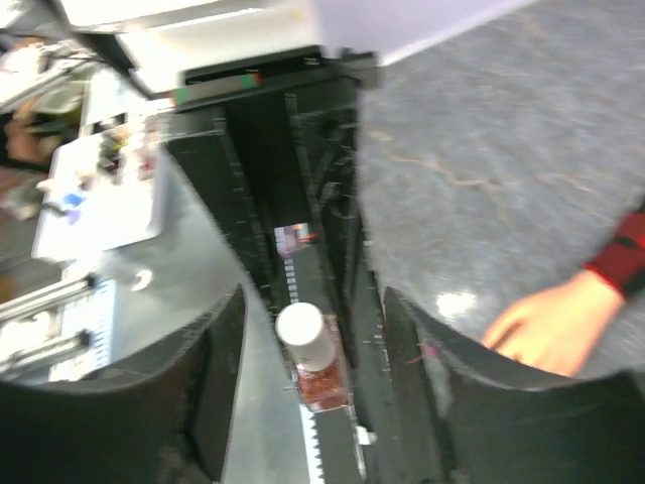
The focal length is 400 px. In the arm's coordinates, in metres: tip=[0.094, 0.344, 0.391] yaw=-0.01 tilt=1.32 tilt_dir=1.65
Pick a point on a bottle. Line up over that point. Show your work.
Bottle: pixel (320, 375)
Going straight down, the gripper lands at: (335, 313)
Offset right in the image ≈ -0.005 m
Offset up in the image ≈ -0.026 m
Image right, in the arm's axes = (cos(yaw), sin(yaw)) = (cos(-0.01), sin(-0.01)) = (1.000, -0.010)
Image up, in the arm's axes = (-sin(yaw), cos(yaw)) = (0.010, 1.000)
Move = offset right × image right + offset up × image up = -0.005 × (1.000, -0.010) + (-0.026) × (0.010, 1.000) = (-0.005, -0.026) m
Goal = tip + move = (0.094, 0.344) + (-0.005, -0.026) = (0.089, 0.318) m
Distance to move = √((-0.005)² + (-0.026)²) = 0.026 m
Lined up before moving (within 0.02 m)? 0.026 ≥ 0.02, so no
